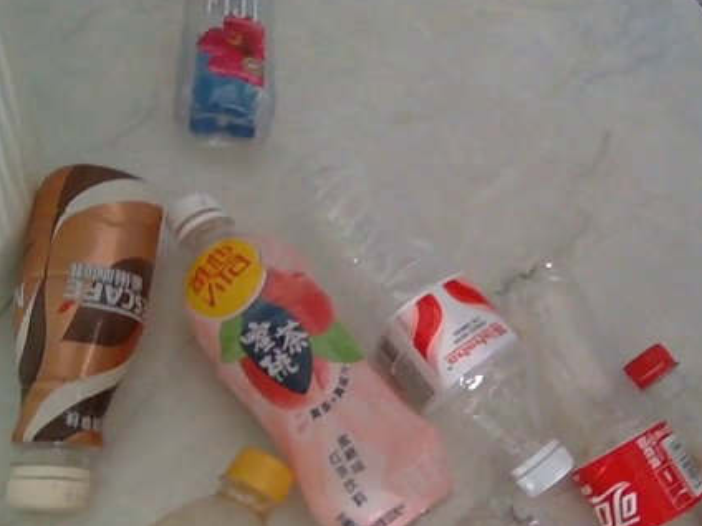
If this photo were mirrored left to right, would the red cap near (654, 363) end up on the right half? no
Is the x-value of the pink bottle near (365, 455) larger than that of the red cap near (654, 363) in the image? no
